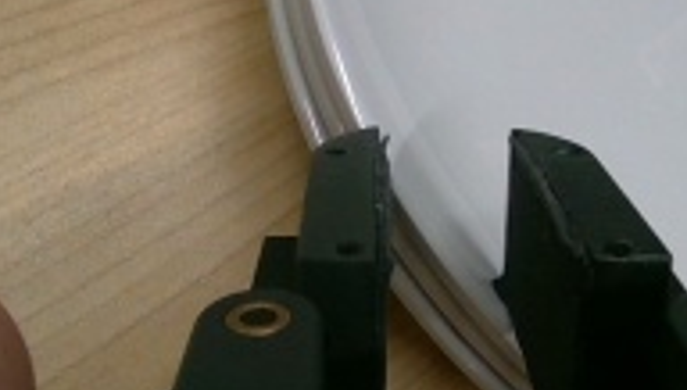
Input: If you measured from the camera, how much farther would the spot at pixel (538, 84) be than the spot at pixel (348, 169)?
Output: ~60 millimetres
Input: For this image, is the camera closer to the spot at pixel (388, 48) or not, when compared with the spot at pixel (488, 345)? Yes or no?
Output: no
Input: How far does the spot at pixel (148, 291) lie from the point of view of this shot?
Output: ~122 millimetres
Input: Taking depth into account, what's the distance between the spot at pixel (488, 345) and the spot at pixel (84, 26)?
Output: ~85 millimetres
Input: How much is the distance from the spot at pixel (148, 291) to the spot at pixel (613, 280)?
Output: ~75 millimetres
